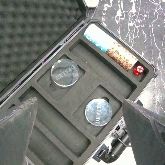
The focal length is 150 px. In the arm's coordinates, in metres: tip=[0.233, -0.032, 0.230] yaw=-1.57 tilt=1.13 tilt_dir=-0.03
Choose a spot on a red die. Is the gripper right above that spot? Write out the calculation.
Red die: pixel (138, 70)
Where the gripper would land: (75, 112)
Offset right in the picture ≈ 0.147 m
Offset up in the picture ≈ 0.099 m
Picture right, in the arm's axes = (cos(yaw), sin(yaw)) = (cos(-1.57), sin(-1.57)) = (0.001, -1.000)
Picture up, in the arm's axes = (-sin(yaw), cos(yaw)) = (1.000, 0.001)
Move = offset right * picture right + offset up * picture up = 0.147 * (0.001, -1.000) + 0.099 * (1.000, 0.001) = (0.099, -0.147) m
Goal = tip + move = (0.233, -0.032) + (0.099, -0.147) = (0.332, -0.179) m
Length of the move = sqrt(0.099^2 + (-0.147)^2) = 0.177 m
Lined up (within 0.02 m)? 0.177 >= 0.02, so no
